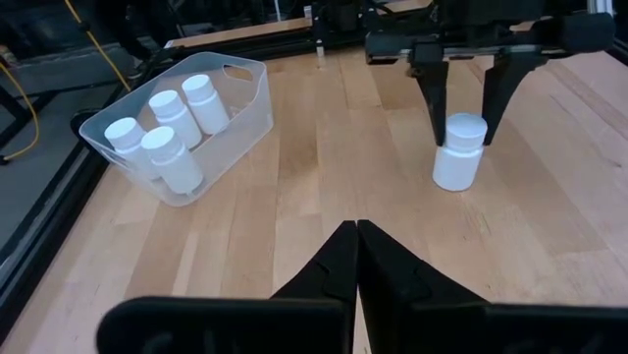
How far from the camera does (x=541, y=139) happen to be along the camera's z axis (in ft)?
1.14

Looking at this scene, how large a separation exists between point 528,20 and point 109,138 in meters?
0.40

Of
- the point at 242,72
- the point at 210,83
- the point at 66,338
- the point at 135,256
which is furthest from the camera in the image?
the point at 242,72

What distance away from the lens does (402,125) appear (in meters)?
0.39

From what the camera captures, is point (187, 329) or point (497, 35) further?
point (497, 35)

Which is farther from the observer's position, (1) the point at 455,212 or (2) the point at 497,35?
(1) the point at 455,212

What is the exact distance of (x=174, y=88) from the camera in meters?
0.42

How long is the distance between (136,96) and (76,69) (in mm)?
3024

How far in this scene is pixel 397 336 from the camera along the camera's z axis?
62 mm

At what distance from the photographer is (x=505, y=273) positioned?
0.830 feet

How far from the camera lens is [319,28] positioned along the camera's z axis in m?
0.56

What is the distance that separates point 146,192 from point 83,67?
3.04 meters

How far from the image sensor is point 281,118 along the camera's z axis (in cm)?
44.2

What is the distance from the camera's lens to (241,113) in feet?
1.21

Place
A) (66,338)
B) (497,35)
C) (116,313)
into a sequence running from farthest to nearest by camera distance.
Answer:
(66,338), (497,35), (116,313)

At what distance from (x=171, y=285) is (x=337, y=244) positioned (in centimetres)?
26.0

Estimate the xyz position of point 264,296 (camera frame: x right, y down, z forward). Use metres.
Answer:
(-0.044, 0.099, 0.269)

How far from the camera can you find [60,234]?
346 millimetres

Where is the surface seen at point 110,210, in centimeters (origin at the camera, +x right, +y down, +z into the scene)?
(-24.1, 3.6, 36.8)

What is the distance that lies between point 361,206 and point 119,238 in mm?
259

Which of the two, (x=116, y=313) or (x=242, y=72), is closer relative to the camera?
(x=116, y=313)

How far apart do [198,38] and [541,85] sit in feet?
2.02

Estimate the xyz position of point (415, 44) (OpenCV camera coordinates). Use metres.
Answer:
(0.083, -0.113, 0.265)
